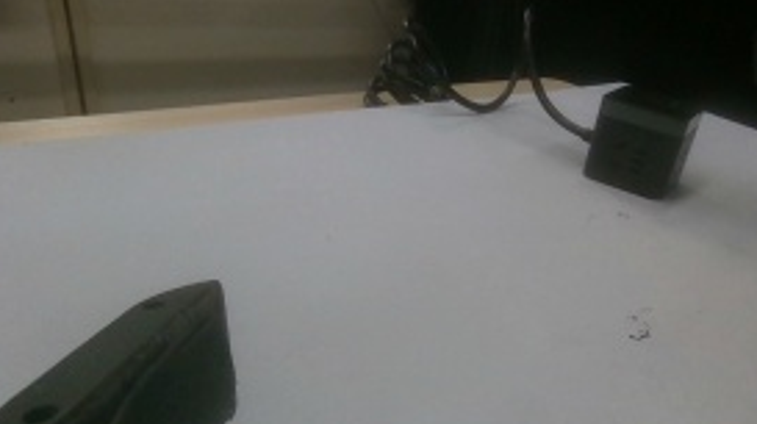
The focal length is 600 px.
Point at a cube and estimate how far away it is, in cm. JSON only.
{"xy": [641, 142], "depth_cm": 39.2}
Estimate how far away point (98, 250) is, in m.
0.261
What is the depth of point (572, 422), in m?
0.214
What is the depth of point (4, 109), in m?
1.216
